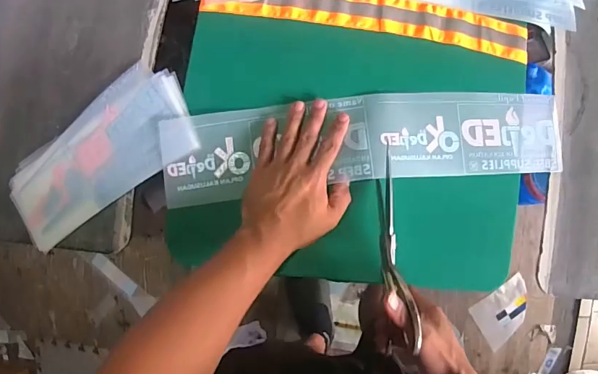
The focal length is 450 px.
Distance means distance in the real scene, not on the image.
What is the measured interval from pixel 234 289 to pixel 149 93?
0.838ft

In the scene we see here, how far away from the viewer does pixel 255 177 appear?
468mm

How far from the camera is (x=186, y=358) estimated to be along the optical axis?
0.336 m

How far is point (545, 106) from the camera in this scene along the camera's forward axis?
492 mm

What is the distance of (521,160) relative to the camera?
1.595ft

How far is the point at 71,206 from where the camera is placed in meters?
0.488

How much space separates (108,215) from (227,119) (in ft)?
0.595

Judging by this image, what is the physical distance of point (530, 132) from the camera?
48.9 centimetres

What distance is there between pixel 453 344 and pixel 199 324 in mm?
239

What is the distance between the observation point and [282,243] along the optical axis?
0.441 m

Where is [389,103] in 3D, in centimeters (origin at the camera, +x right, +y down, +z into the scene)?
(9.9, -9.5, 48.9)

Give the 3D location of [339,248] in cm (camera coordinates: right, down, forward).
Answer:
(4.6, 7.0, 50.5)

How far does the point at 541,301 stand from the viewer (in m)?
1.263

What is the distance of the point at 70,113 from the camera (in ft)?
1.615

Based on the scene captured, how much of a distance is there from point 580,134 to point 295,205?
0.375 metres

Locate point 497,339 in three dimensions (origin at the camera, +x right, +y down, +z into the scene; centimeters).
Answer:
(63.0, 47.7, 125.5)
